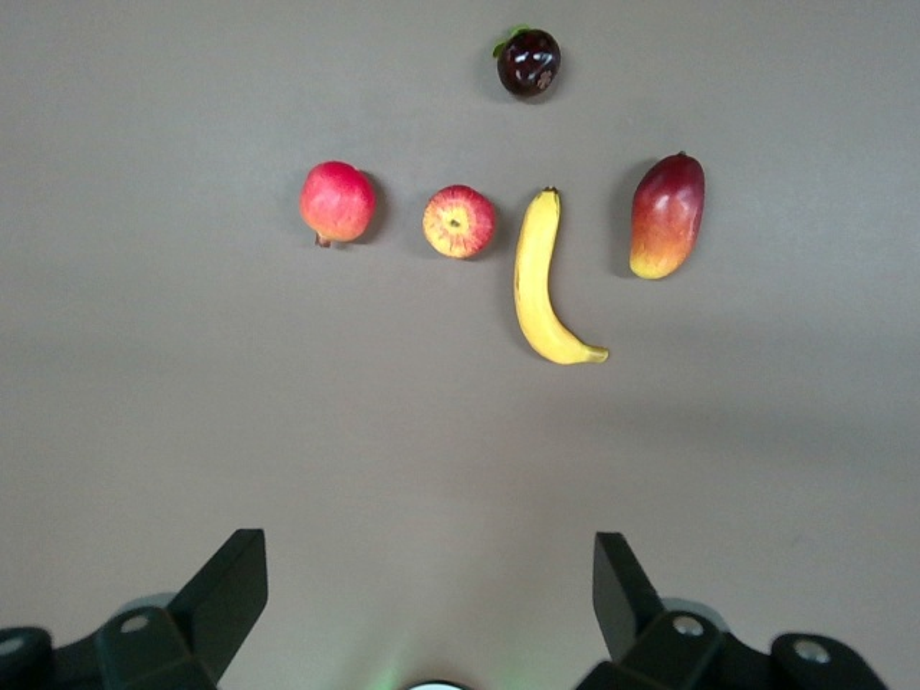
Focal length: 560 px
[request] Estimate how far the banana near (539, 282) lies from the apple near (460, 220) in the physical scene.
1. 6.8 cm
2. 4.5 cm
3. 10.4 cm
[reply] 3
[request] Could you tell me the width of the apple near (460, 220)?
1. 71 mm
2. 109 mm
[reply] 1
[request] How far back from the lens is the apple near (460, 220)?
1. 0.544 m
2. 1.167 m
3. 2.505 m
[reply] 1
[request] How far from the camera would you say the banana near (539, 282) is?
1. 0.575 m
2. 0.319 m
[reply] 1
